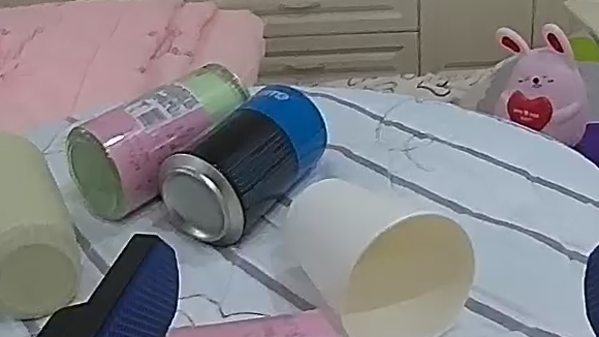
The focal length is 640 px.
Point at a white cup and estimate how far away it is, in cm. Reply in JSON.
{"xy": [390, 267], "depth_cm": 27.6}
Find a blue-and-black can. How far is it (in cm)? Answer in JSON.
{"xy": [246, 163], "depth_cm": 36.9}
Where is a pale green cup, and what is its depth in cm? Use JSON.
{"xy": [8, 241], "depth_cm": 28.1}
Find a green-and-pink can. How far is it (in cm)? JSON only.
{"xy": [148, 148], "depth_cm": 39.3}
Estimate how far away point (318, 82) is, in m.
2.136
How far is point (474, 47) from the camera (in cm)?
220.3
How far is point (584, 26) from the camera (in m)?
1.624
